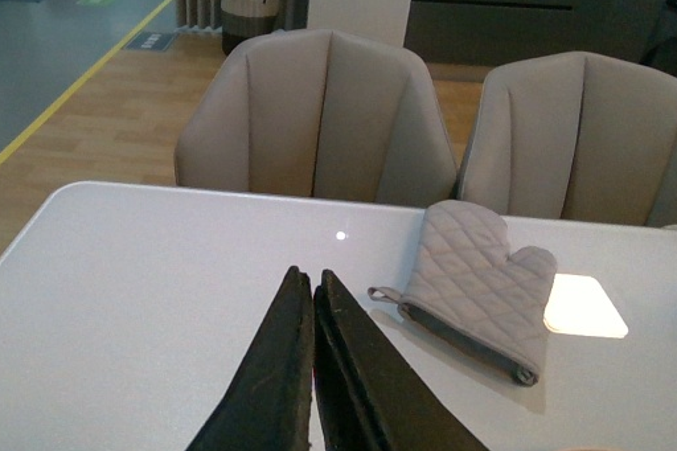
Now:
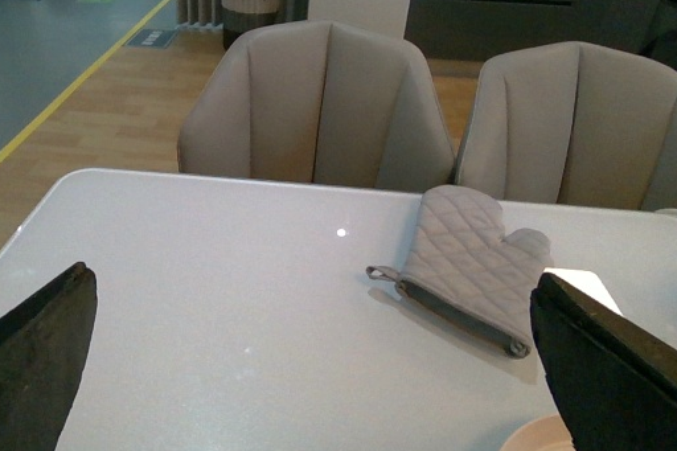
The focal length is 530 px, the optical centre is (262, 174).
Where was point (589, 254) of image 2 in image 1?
[596, 273]
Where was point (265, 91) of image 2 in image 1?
[264, 102]
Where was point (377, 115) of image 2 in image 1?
[378, 126]
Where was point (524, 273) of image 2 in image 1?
[530, 294]
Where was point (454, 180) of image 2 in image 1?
[457, 194]
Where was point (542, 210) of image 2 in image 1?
[548, 227]
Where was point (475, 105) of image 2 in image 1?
[478, 116]
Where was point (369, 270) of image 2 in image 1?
[371, 291]
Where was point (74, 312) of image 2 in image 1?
on the gripper
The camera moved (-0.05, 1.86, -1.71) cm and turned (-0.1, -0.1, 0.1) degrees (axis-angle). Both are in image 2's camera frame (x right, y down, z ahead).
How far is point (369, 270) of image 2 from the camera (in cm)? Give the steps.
Match in image 1: (371, 291)
Lens distortion: small
With the camera's turn undone = (371, 291) rotated by (0.1, 0.1, -0.1) degrees = (372, 290)
Shift in y = 290 − 270 = 20 px
Pixels from centre = 290 − 174 = 116 px
Depth = (focal length × move down − pixels from centre × move ahead) / shift = (530 × 1.86 − 116 × (-1.71)) / 20 = (985.8 − (-198.36)) / 20 = 1184.16 / 20 = 59.2 cm
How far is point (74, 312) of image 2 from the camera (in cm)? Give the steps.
Match in image 1: it moves with the camera, so can't triangulate
Depth ≈ 8.9 cm
